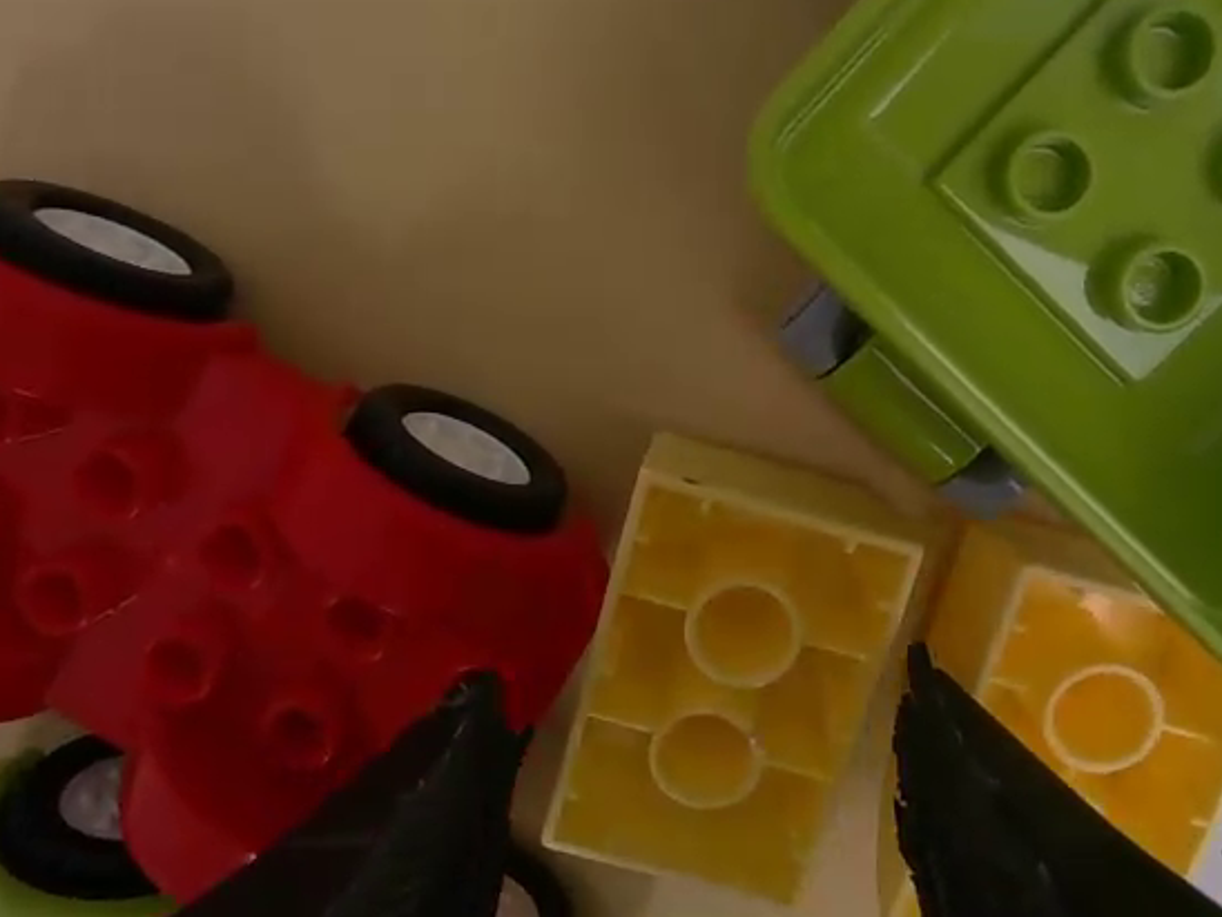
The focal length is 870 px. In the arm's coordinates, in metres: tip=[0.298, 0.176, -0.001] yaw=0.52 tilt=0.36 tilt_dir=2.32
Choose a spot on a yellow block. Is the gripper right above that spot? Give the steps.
Yellow block: at (743, 641)
Going straight down, the gripper lands at: (701, 708)
Gap right in the image ≈ 0.005 m
Gap up in the image ≈ 0.007 m
Image right, in the arm's axes = (cos(yaw), sin(yaw)) = (cos(0.52), sin(0.52)) = (0.868, 0.497)
Image up, in the arm's axes = (-sin(yaw), cos(yaw)) = (-0.497, 0.868)
Move = gap right × image right + gap up × image up = 0.005 × (0.868, 0.497) + 0.007 × (-0.497, 0.868) = (0.001, 0.009) m
Target = tip + move = (0.298, 0.176) + (0.001, 0.009) = (0.299, 0.185) m
Length of the move = √(0.001² + 0.009²) = 0.009 m
Lined up (within 0.02 m)? 0.009 < 0.02, so yes
